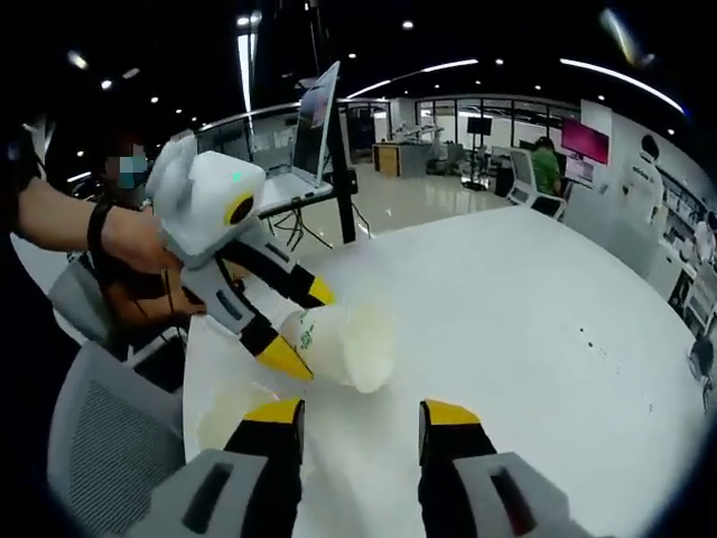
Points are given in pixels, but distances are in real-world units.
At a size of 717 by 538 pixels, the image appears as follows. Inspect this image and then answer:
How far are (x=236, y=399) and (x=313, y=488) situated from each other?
146 mm

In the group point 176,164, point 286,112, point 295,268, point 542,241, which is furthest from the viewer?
point 286,112

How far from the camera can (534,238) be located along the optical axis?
1.783ft

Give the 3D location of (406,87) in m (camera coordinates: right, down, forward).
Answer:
(1.157, -5.057, 4.310)

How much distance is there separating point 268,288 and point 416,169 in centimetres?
460.7

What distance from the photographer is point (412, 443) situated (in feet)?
0.65

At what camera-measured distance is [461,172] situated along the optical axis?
4.29 m

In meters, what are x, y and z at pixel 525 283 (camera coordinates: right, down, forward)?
(0.328, -0.009, 0.385)

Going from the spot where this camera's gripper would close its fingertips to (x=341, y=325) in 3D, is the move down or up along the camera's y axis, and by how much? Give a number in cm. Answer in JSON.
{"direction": "up", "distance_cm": 2.9}

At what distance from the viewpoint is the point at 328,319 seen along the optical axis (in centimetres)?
16.8

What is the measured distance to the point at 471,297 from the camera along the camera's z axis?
1.205ft

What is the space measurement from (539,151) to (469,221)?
1.48 m

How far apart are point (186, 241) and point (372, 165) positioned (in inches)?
240.14

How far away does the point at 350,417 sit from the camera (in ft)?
0.74

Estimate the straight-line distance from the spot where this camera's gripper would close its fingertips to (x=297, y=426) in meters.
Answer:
0.06

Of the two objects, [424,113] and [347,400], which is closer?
[347,400]

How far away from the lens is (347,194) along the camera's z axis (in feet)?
1.77

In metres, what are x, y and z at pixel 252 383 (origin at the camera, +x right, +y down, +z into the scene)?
(-0.138, 0.124, 0.263)

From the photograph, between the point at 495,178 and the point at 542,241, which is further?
the point at 495,178

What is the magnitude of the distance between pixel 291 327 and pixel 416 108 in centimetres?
682.1

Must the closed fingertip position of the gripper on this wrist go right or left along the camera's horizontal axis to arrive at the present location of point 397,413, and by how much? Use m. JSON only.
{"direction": "right", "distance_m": 0.028}

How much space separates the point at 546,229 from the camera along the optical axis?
1.974 feet

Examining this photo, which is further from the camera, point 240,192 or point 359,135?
point 359,135

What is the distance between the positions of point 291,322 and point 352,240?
463mm

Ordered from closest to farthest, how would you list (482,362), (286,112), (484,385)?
(484,385), (482,362), (286,112)

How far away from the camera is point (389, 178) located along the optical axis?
435.0cm

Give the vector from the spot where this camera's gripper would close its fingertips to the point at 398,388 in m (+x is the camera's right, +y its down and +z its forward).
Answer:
(0.032, 0.060, 0.124)
